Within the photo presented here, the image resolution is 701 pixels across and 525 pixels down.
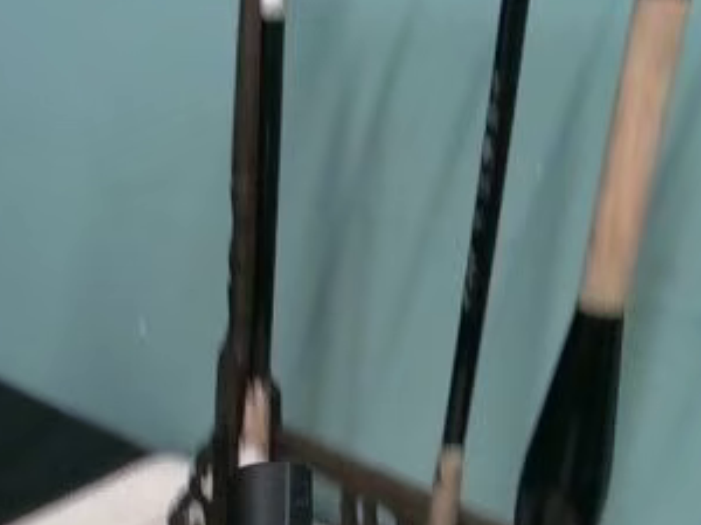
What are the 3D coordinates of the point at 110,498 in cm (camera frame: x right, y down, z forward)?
(-13.2, 13.0, 48.7)

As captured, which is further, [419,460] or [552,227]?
[419,460]

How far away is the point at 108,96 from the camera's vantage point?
20.73 inches

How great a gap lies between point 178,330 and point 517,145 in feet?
0.769

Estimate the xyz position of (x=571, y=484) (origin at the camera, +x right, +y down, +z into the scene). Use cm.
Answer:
(6.3, 6.5, 27.2)

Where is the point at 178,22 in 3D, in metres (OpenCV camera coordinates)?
(-0.090, -0.125, 0.486)

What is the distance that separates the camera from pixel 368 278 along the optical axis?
1.495ft

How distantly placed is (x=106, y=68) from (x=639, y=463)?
1.140 ft

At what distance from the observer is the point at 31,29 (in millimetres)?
548

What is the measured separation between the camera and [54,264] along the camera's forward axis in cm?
58.8

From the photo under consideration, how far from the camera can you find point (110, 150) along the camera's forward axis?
1.755 ft

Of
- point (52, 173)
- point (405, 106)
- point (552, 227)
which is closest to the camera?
point (552, 227)

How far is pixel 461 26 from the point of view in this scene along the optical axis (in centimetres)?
40.0

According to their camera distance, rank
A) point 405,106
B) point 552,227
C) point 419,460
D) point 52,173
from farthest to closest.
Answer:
point 52,173 → point 419,460 → point 405,106 → point 552,227

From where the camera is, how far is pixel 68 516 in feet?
1.543

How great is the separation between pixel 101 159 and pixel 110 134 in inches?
0.75

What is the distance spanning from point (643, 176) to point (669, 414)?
0.562 ft

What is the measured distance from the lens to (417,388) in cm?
45.6

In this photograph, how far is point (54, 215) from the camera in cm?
57.7

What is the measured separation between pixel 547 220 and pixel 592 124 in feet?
0.138

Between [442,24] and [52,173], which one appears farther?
[52,173]

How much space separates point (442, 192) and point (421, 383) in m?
0.095
